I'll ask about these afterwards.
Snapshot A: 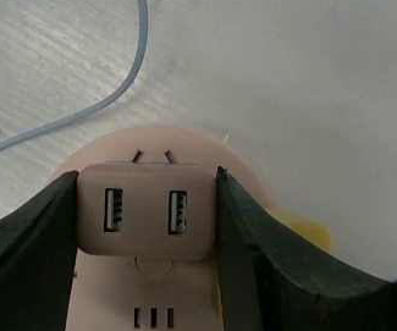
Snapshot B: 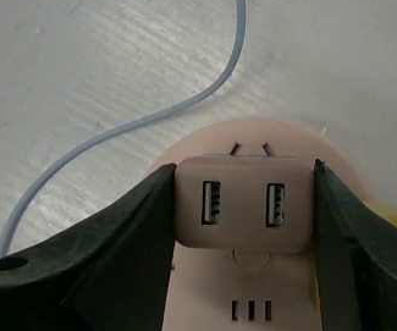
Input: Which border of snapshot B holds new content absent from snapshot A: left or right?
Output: Left.
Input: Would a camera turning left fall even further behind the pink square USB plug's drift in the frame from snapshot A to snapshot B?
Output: Yes.
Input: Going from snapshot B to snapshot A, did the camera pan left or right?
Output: Right.
